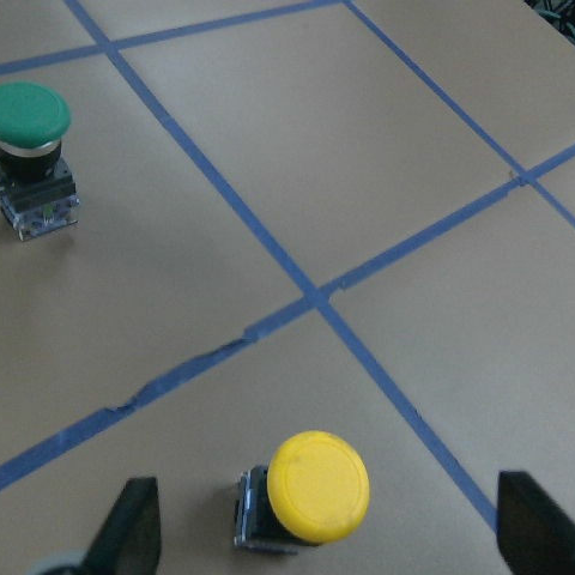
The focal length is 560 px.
**Question:** Up or down, and how much, to bring the fingers in line with the green button at (23, 114) in the wrist camera picture, in cm? Tell me briefly.
**Answer:** The green button at (23, 114) is 12.4 centimeters up.

**Question:** How far to go forward till I'm level with the green button at (23, 114), in cm? Tell me briefly.
**Answer:** The green button at (23, 114) is 10.1 centimeters ahead.

**Question:** For the green button at (23, 114), what's the left/right correction for the gripper, in cm? Tell me briefly.
**Answer:** For the green button at (23, 114): 12.8 centimeters left.

